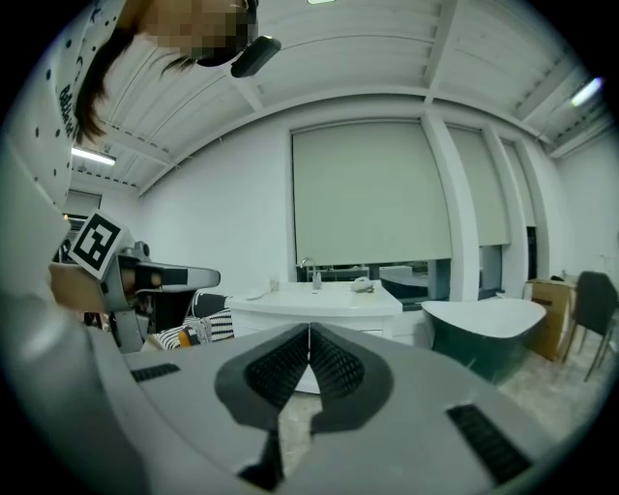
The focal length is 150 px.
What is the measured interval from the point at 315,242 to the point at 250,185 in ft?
2.927

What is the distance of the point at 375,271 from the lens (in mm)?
1284

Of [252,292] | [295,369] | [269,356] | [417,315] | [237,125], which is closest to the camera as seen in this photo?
[269,356]

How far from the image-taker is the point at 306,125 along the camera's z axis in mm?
1394

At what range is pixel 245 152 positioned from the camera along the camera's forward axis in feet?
4.647

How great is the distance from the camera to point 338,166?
1.347 m

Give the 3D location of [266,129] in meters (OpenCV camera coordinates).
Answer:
(-0.512, -1.412, 1.373)

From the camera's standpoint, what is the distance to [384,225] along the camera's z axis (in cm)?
124.1

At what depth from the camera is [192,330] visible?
31.43 inches

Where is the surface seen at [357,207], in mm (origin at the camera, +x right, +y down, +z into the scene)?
(438, -401, 1299)

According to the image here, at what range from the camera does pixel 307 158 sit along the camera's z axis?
1424mm

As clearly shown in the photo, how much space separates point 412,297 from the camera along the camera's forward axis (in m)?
1.622

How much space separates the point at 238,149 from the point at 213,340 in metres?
2.003

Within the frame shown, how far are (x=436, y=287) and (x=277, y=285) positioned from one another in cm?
176.5

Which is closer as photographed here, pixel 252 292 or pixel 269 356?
pixel 269 356

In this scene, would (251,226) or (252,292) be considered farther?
(251,226)

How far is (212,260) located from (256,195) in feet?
2.878

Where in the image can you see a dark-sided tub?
[487, 333]
